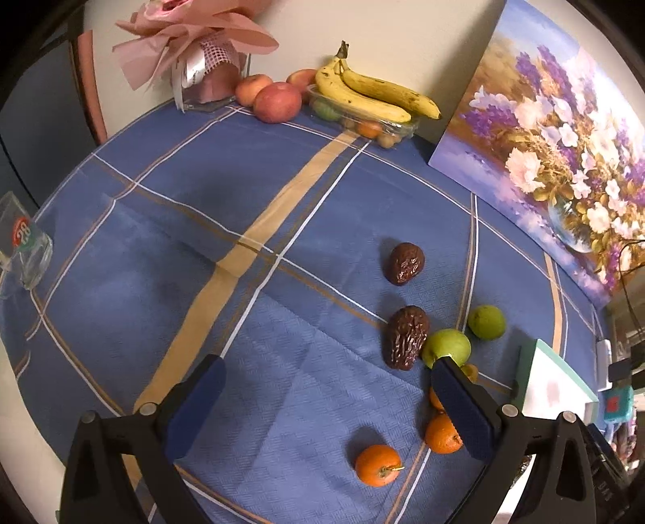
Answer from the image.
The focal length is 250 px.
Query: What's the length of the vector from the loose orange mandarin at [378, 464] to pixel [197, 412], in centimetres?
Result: approximately 13.9 cm
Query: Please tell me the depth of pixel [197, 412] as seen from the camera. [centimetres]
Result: approximately 7.1 cm
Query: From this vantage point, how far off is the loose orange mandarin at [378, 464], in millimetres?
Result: approximately 142 mm
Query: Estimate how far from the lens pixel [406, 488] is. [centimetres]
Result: approximately 15.4 cm
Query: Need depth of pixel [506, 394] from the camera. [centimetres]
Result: approximately 20.8 cm
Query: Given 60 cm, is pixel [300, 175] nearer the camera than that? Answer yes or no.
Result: yes
